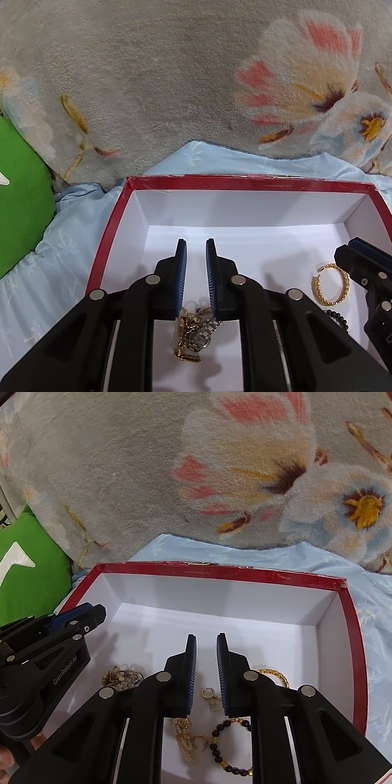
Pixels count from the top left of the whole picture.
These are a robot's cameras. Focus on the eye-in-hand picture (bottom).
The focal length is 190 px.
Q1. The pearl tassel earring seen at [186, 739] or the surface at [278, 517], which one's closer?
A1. pearl tassel earring seen at [186, 739]

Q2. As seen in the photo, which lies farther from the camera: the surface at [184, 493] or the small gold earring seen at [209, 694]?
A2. surface at [184, 493]

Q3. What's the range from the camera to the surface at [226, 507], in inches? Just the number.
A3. 9.3

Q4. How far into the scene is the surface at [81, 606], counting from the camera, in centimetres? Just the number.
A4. 16.0

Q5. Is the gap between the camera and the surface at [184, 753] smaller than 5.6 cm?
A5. Nope

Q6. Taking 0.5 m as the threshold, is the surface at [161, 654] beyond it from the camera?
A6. Nope

